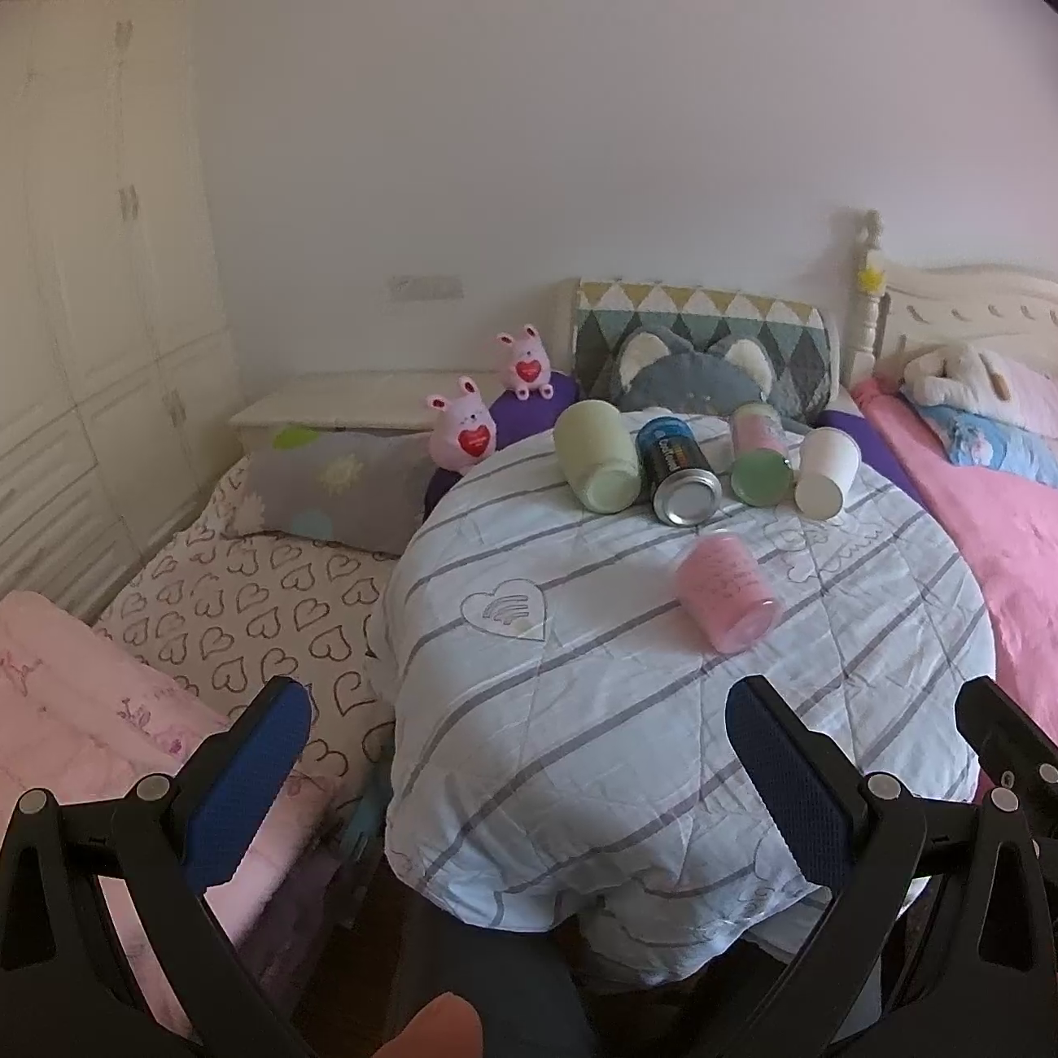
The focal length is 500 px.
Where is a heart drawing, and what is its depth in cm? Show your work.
Pixel: (509, 611)
Endpoints: (462, 602), (545, 612)
Span in pixels = sqrt((545 - 462)**2 + (612 - 602)**2) = 84 px
Actual span ~ 6.4 cm
Distance from the camera = focal length * actual span / span in pixels = 500 * 6.4 / 84 = 38.1 cm
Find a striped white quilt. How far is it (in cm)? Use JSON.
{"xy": [568, 773], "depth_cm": 26.7}
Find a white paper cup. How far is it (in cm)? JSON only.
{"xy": [831, 453], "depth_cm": 43.1}
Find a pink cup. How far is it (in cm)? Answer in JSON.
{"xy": [722, 589], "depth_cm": 31.4}
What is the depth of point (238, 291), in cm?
163.1
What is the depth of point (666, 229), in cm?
113.8
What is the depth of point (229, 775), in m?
0.07
